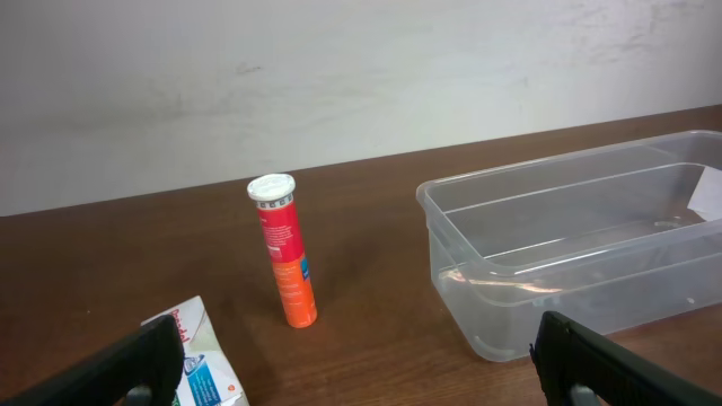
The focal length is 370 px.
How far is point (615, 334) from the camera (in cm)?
28.8
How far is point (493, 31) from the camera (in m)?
0.584
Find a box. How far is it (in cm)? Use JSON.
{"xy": [578, 235], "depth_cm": 39.4}
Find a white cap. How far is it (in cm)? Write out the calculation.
Location: (272, 186)
Edge pixels: (248, 195), (293, 180)
Size in the image = sqrt((293 - 248)^2 + (195 - 180)^2) = 47 px
Actual size ≈ 3.4 cm
Distance = focal length * actual size / size in the image = 370 * 3.4 / 47 = 26.8 cm
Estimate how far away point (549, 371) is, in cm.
8.9
